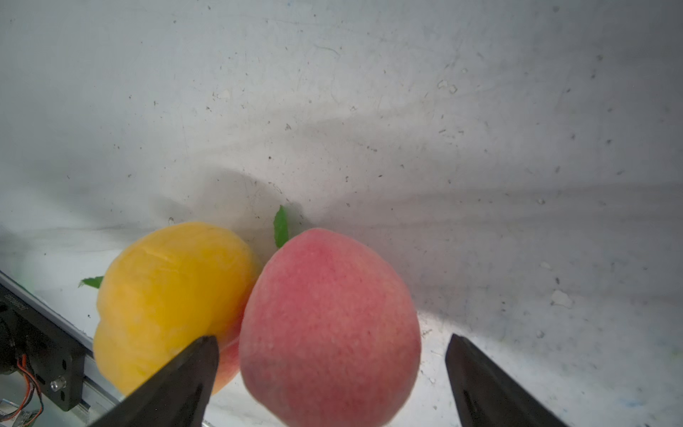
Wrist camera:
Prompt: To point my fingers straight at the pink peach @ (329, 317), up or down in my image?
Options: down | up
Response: up

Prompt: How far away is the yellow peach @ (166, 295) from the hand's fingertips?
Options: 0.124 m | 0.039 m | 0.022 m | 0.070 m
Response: 0.070 m

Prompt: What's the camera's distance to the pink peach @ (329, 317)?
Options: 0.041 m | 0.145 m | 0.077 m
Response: 0.077 m

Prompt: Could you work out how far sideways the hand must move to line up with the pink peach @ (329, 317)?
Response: 0.002 m to the left

